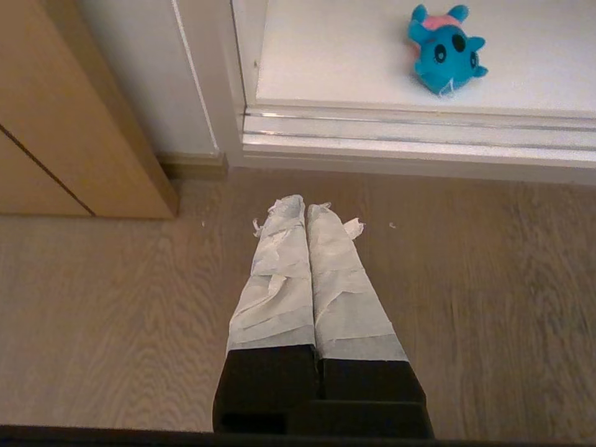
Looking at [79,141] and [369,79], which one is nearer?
[79,141]

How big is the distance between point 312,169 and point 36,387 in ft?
2.01

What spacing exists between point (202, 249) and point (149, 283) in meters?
0.11

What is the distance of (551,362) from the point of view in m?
0.67

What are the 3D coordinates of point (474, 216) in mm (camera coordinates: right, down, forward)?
(318, -12, 760)

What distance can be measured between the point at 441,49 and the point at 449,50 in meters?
0.01

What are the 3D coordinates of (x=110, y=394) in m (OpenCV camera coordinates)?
(-0.302, 0.276, 0.620)

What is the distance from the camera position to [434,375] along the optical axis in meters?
0.65

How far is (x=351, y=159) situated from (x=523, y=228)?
13.00 inches

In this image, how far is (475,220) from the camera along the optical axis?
75.7cm

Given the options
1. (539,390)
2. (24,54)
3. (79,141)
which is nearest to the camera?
(24,54)

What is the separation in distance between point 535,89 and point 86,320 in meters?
0.90

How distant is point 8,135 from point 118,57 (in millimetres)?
176

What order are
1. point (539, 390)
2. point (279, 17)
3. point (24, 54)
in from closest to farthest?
1. point (24, 54)
2. point (539, 390)
3. point (279, 17)

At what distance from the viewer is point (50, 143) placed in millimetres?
504

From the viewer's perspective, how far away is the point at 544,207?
0.77m

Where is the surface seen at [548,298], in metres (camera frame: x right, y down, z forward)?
(0.416, 0.125, 0.706)

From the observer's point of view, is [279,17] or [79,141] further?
[279,17]

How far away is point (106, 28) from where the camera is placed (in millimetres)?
473

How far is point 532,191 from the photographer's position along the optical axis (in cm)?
78.4

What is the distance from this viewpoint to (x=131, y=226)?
728 millimetres

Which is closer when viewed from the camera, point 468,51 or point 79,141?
point 79,141

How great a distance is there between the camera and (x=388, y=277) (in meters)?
0.71
